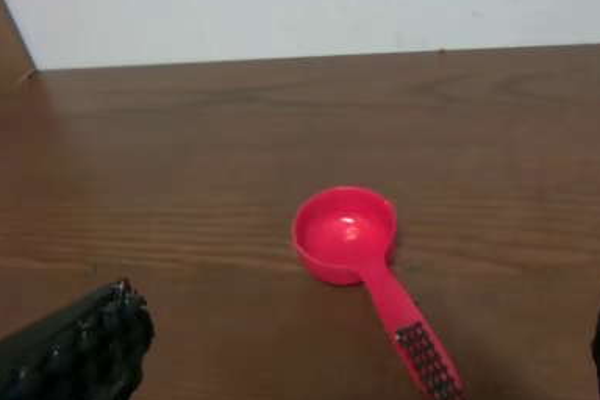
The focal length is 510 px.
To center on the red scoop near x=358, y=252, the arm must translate left.
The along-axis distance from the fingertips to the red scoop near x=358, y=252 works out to 19.6 cm.
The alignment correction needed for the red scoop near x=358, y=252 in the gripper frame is 1.1 cm to the left and 14.2 cm down.
